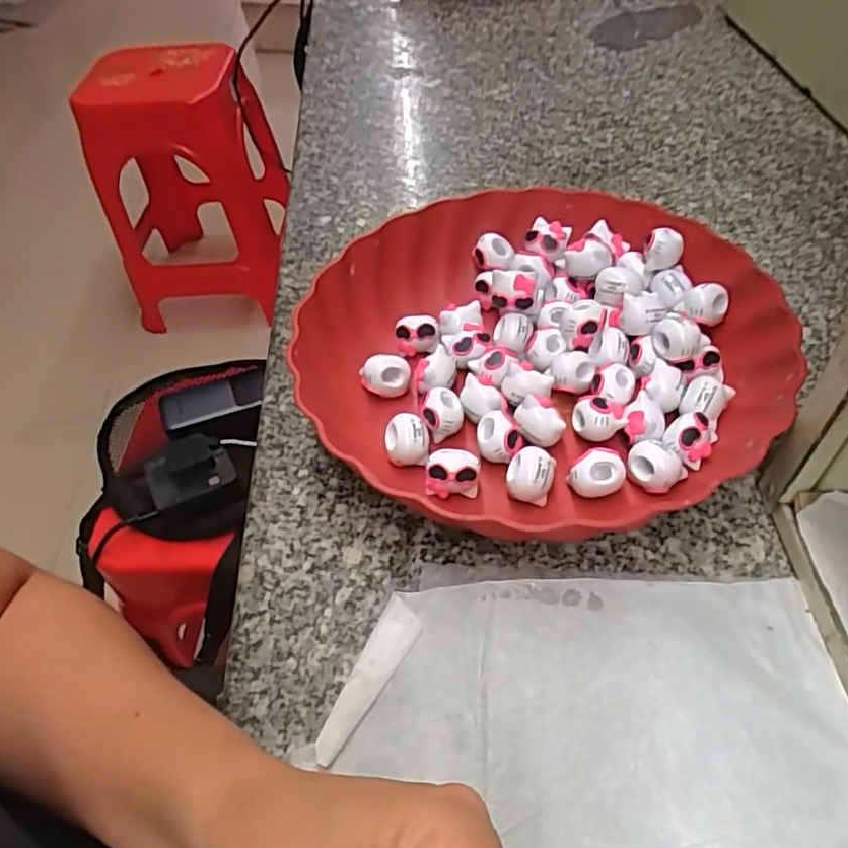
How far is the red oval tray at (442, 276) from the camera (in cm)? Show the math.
Endpoints: (288, 364), (805, 364)
Real size ≈ 27.4 cm
Size in pixels = 805 - 288 = 517 px
Focal length ≈ 630 px
Depth = focal length · real size / size in pixels = 630 · 27.4 / 517 = 33.4 cm
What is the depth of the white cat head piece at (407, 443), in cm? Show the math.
Endpoints: (407, 412), (407, 466)
Real size ≈ 2.7 cm
Size in pixels = 466 - 412 = 54 px
Depth = focal length · real size / size in pixels = 630 · 2.7 / 54 = 31.5 cm
